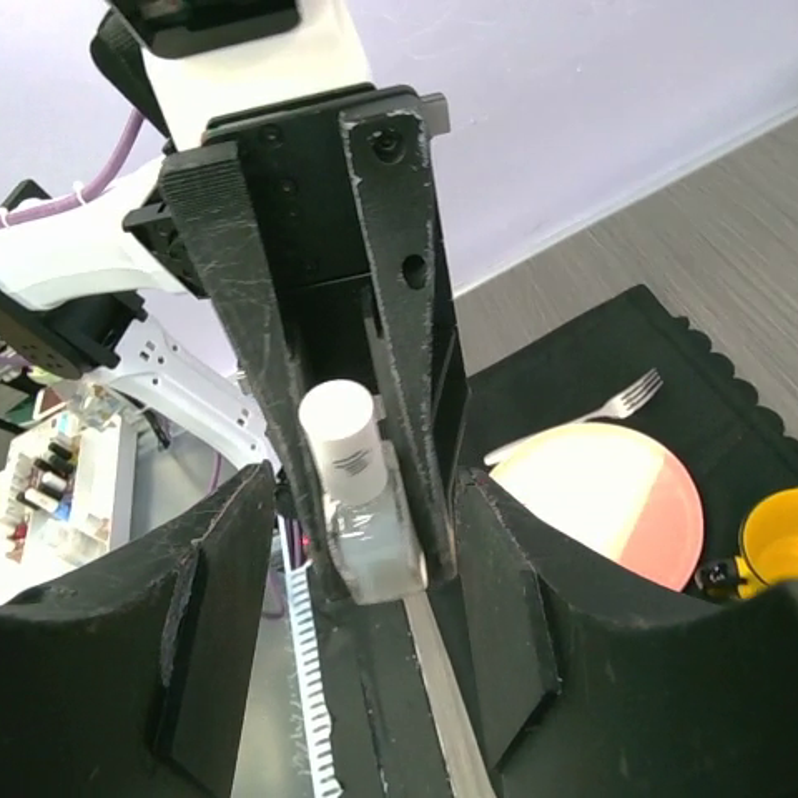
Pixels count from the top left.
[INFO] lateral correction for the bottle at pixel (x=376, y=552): right by 0.004 m
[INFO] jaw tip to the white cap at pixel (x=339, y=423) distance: 0.015 m
